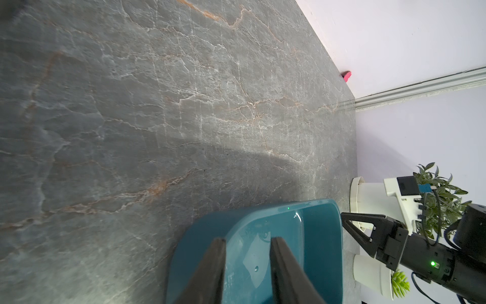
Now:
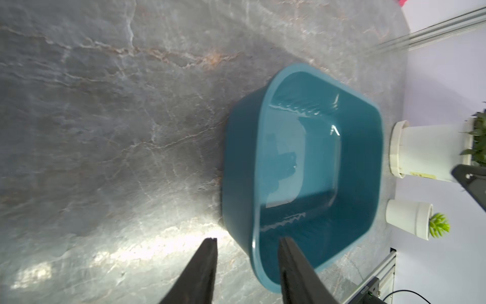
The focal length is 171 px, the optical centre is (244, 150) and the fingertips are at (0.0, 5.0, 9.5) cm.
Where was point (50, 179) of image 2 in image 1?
out of view
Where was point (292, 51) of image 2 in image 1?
[250, 149]
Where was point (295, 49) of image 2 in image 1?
[253, 147]
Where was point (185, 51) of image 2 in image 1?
[121, 191]
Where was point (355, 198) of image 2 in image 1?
[321, 280]
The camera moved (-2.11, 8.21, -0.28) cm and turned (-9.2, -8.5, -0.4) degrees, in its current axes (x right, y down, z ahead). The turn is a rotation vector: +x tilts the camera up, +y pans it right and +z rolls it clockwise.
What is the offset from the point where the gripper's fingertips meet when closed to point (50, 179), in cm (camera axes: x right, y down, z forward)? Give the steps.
Same point in image 1: out of view, so can't triangulate
Depth by eye ≈ 9.9 cm
Right of the camera = (x − centre x) × depth / focal length = (50 − 244) × 9.9 / 171 = -11.2 cm
Down from the camera = (y − centre y) × depth / focal length = (179 − 150) × 9.9 / 171 = 1.7 cm
Offset = (right, down, depth) − fingertips = (-11.2, 1.7, 9.9) − (0.0, 5.0, 9.5) = (-11.2, -3.3, 0.4) cm
Would closing now pinch that exact spot? no
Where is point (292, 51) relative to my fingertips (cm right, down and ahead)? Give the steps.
Same point in image 1: (250, 149)
Lens distortion: small, but non-square pixels can throw off triangulation
Depth by eye ≈ 21.7 cm
Right of the camera ≈ 6.1 cm
Down from the camera ≈ -11.8 cm
Offset = (right, down, depth) − fingertips = (6.1, -11.8, 21.7) − (0.0, 5.0, 9.5) = (6.1, -16.8, 12.2) cm
Would closing now pinch that exact spot? no
